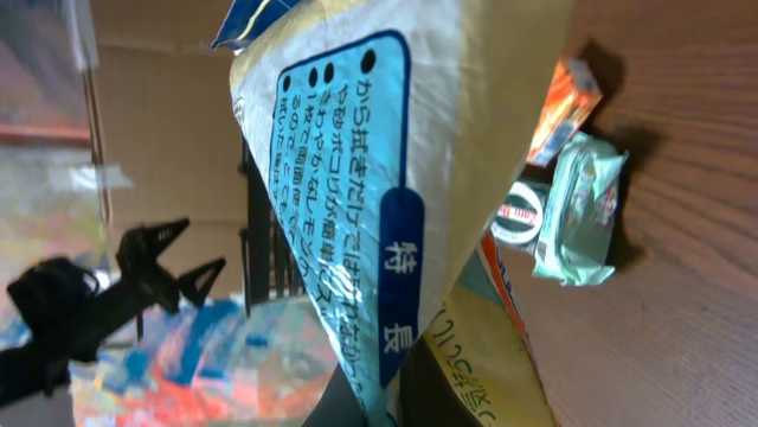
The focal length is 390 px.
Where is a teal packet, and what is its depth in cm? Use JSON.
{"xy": [583, 201], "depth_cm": 27.4}
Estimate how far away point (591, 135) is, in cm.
30.1
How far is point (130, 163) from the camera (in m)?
0.860
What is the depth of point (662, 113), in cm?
24.8
